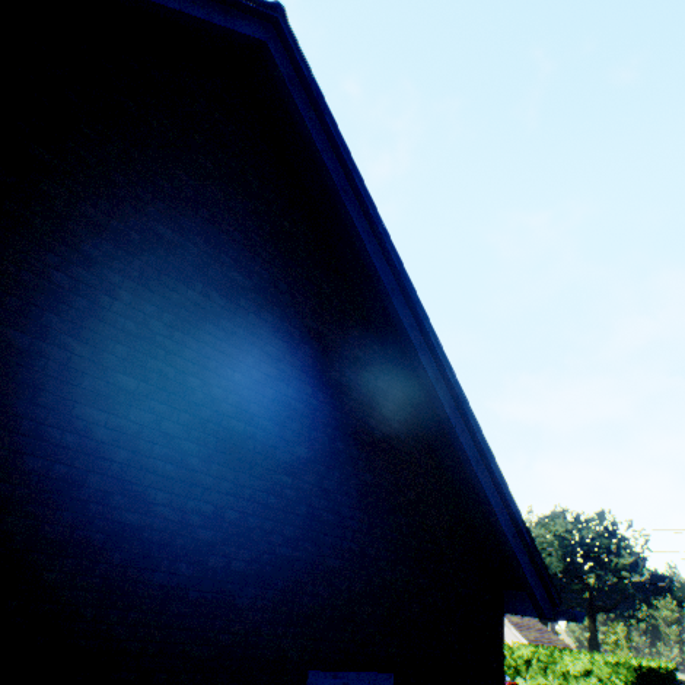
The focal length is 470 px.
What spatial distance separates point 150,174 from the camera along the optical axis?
370 centimetres

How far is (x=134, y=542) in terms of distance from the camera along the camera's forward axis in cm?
279

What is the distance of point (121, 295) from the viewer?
3232mm

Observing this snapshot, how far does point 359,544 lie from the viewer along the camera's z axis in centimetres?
413

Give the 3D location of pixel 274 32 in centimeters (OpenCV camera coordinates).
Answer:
(-62, -276, 448)

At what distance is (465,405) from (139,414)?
3282 mm

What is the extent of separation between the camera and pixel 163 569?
2.87m

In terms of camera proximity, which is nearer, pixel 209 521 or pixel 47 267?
pixel 47 267

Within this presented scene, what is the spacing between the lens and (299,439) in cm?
398

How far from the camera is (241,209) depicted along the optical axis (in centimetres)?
428

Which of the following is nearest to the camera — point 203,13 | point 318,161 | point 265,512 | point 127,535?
point 127,535

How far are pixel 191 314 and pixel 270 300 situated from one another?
0.82m

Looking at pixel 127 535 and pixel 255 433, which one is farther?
pixel 255 433

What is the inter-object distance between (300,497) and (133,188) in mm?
2734

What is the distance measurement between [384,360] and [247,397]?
1.91m

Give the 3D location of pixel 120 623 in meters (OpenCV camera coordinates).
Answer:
(-1.32, 1.67, 2.60)

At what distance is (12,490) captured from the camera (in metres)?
2.44

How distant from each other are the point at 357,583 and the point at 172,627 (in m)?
1.74

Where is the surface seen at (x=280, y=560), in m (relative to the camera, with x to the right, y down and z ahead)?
(-0.48, 1.72, 3.50)

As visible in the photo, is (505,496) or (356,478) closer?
(356,478)

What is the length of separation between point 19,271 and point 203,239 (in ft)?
4.56

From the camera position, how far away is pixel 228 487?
11.0 feet

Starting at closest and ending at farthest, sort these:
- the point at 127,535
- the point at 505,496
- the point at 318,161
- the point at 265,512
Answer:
the point at 127,535 < the point at 265,512 < the point at 318,161 < the point at 505,496
